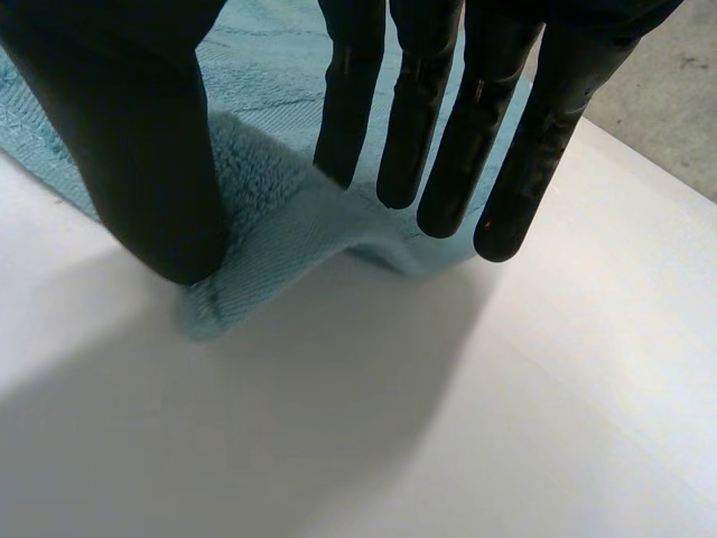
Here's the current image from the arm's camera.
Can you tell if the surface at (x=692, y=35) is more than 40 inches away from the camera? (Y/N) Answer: N
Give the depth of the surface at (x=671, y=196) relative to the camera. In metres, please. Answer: 0.454 metres
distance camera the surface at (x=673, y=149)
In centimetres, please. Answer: 55.3 centimetres
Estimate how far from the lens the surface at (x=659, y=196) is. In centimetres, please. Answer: 42.3 centimetres
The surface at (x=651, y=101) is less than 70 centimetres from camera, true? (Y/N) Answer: Y
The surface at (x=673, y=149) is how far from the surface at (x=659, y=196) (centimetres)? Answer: 18.9 centimetres
